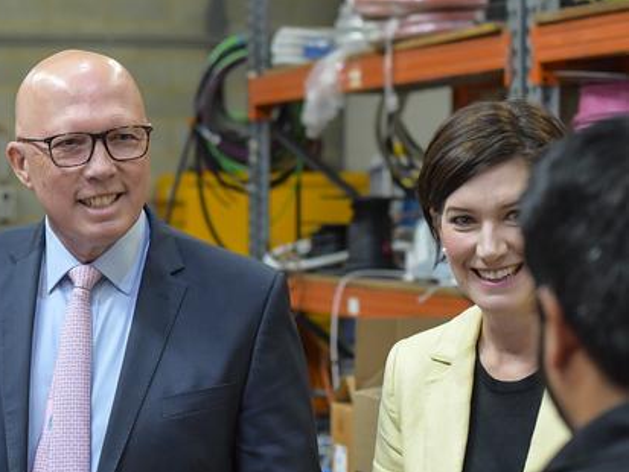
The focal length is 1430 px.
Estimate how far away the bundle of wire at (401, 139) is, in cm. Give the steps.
Edge pixels: (379, 98), (415, 191)
Real span ≈ 30.5 cm
Span in the image = sqrt((415 - 379)^2 + (191 - 98)^2) = 100 px
Distance = focal length * real span / span in the image = 1430 * 30.5 / 100 = 436.1 cm
